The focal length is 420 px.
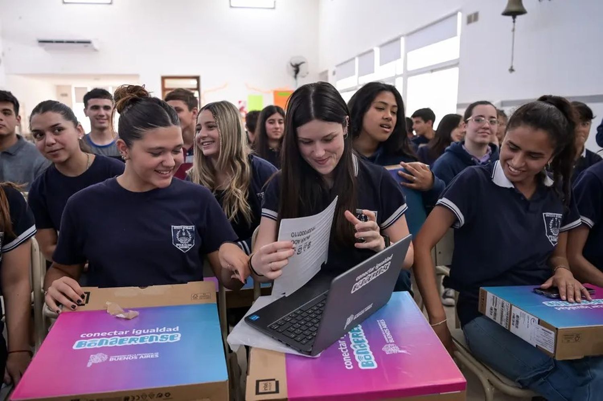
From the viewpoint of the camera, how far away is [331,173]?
4.33ft

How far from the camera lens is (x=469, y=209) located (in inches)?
56.3

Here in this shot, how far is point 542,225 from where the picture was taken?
4.70 feet

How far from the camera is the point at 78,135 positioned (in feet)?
6.60

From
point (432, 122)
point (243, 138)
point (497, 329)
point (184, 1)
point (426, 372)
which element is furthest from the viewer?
point (184, 1)

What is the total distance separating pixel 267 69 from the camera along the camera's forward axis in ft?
33.0

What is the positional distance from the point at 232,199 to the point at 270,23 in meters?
9.16

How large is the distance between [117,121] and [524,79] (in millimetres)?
3593

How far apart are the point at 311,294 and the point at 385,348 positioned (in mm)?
284

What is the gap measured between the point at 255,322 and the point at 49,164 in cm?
242

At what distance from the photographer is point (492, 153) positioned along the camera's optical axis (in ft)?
8.61

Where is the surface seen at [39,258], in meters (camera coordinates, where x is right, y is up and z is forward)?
(-0.87, -0.19, 1.41)

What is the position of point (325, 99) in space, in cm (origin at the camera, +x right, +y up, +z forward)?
(7, 29, 122)

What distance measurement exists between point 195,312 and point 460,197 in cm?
93

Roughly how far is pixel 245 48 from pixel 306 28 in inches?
63.2

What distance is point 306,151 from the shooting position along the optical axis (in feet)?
4.13

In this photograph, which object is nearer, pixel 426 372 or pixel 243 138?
pixel 426 372

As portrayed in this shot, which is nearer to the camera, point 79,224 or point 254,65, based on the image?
point 79,224

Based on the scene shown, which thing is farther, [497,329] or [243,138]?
[243,138]

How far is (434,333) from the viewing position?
930mm

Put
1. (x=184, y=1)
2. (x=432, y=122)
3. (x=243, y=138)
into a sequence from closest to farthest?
1. (x=243, y=138)
2. (x=432, y=122)
3. (x=184, y=1)

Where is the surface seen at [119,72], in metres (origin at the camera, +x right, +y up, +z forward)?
(-4.05, 2.87, 9.48)

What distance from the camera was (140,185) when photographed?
50.1 inches
